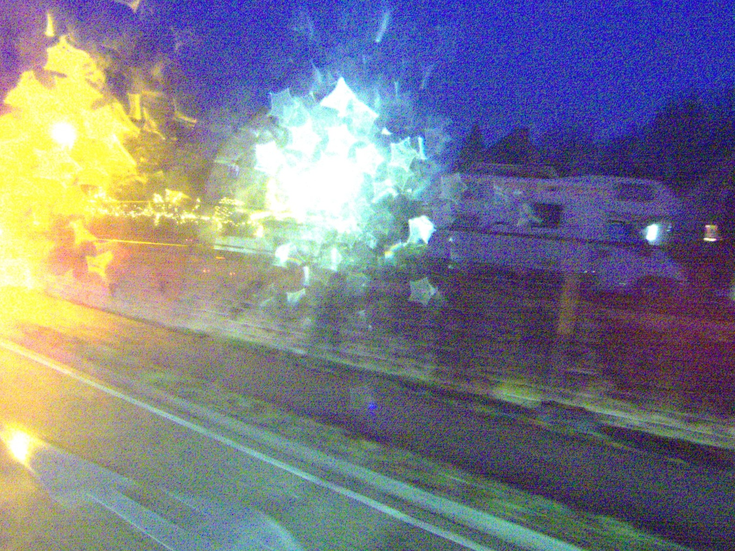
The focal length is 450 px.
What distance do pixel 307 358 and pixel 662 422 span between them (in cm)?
625

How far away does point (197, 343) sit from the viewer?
947 cm

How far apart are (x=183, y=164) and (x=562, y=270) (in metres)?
35.5

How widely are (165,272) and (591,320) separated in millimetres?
8935

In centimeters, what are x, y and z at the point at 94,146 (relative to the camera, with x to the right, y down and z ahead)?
(-2155, -982, 3537)

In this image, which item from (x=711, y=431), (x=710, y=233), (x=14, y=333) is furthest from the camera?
(x=710, y=233)

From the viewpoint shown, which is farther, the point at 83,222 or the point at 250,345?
the point at 83,222

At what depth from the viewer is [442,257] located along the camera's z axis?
11110 mm

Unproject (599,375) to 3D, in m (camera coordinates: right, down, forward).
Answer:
(4.12, 1.72, 8.16)

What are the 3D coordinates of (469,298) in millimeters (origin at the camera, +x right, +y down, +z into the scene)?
(1955, 430, 8747)

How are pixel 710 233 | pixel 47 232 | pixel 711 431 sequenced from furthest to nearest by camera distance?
pixel 710 233
pixel 47 232
pixel 711 431

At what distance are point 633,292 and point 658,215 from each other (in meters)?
2.85

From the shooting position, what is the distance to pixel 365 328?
29.5 feet

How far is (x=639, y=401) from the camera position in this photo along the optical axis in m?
7.89

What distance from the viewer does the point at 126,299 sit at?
10.9 meters

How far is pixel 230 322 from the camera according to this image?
31.3 ft

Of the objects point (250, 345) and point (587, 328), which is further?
point (250, 345)

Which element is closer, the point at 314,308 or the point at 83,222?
the point at 314,308

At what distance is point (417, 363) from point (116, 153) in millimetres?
45774

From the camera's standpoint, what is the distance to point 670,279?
10.2 m

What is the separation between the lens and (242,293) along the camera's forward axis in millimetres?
9615

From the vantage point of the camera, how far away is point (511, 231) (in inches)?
428

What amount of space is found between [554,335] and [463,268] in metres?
3.15
